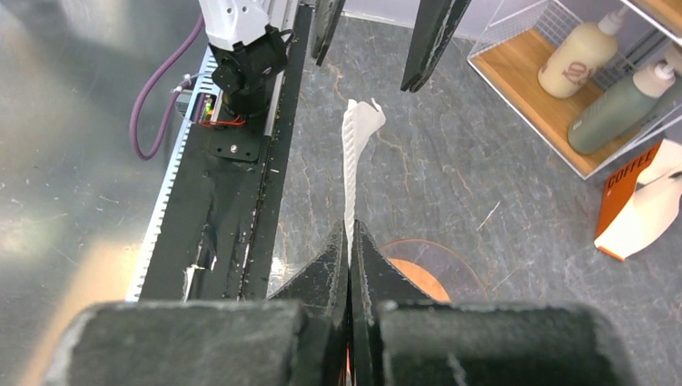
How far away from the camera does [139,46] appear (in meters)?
0.62

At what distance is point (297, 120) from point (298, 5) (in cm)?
25.9

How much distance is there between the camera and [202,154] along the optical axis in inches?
21.96

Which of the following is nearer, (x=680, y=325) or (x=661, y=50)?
(x=680, y=325)

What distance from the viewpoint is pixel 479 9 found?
760mm

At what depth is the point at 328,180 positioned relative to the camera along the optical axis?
0.57 meters

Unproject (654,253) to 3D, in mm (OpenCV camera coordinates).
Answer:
(503, 98, 606)

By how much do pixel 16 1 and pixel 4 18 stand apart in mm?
39

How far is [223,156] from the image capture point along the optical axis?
0.56 meters

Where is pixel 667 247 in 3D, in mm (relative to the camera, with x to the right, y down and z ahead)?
(535, 89, 616)

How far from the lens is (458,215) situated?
0.58m

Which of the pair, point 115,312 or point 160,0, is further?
point 160,0

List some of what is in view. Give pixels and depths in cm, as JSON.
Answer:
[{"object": "packet", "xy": [648, 197], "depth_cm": 56.7}]

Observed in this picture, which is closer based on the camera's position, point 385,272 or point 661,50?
point 385,272

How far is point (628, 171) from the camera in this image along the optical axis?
58.8cm

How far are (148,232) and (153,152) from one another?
0.374 feet

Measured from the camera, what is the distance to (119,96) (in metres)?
0.58

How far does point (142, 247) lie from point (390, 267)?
475mm
